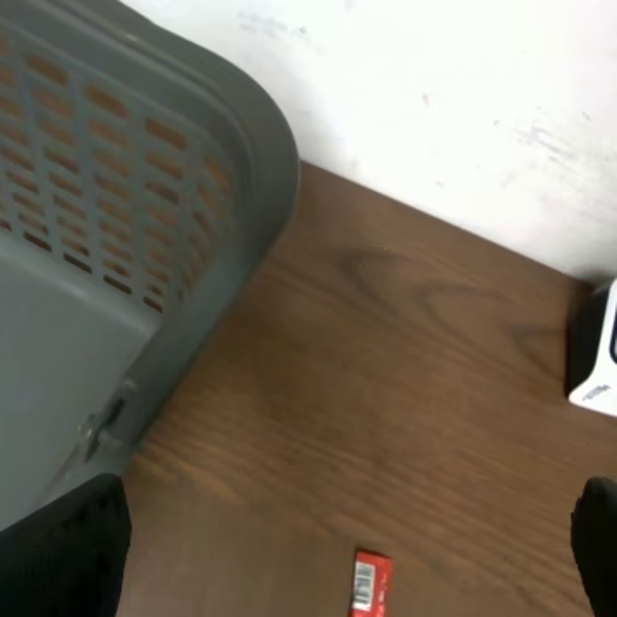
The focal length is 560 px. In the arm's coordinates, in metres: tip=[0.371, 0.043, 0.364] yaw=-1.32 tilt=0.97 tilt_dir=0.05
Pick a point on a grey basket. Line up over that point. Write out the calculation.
Grey basket: pixel (47, 160)
Spot straight below the gripper: (201, 576)
Error right in the picture ≈ -0.142 m
Error up in the picture ≈ 0.245 m
Picture right, in the arm's axes = (cos(yaw), sin(yaw)) = (cos(-1.32), sin(-1.32)) = (0.248, -0.969)
Picture up, in the arm's axes = (-sin(yaw), cos(yaw)) = (0.969, 0.248)
Move = error right · picture right + error up · picture up = -0.142 · (0.248, -0.969) + 0.245 · (0.969, 0.248) = (0.202, 0.198) m
New position = tip + move = (0.371, 0.043) + (0.202, 0.198) = (0.573, 0.241) m
Distance to move = √(0.202² + 0.198²) = 0.283 m
Lined up before the move (within 0.02 m)? 0.283 ≥ 0.02, so no
